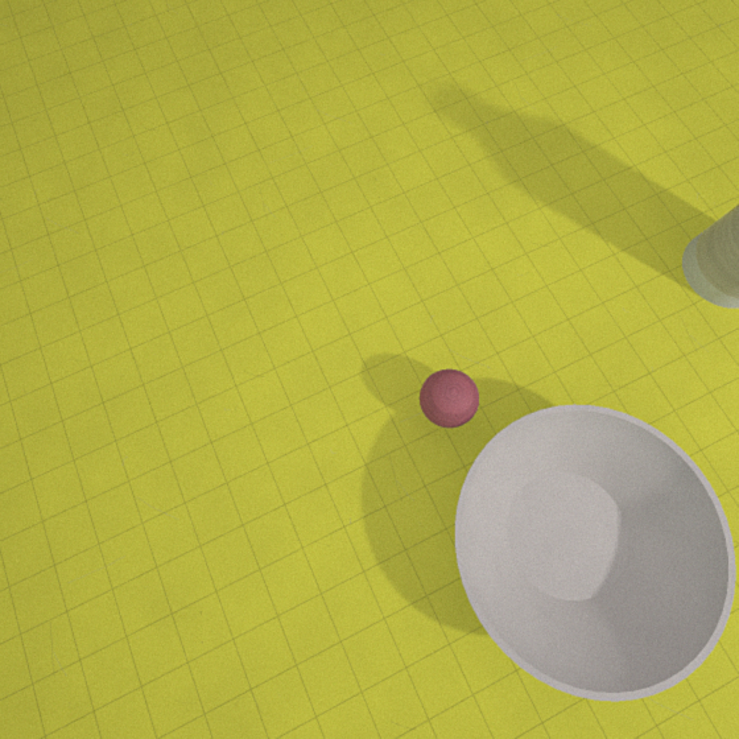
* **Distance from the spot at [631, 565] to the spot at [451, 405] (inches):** 6.0 inches
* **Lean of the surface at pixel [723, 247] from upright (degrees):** 0°
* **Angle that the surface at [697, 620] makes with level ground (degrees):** 50°
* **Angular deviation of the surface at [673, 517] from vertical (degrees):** 47°
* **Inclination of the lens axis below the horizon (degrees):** 75°
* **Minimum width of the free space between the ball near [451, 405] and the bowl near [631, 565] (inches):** 0.9 inches
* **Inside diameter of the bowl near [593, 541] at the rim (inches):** 5.9 inches
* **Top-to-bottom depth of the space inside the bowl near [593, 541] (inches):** 1.4 inches
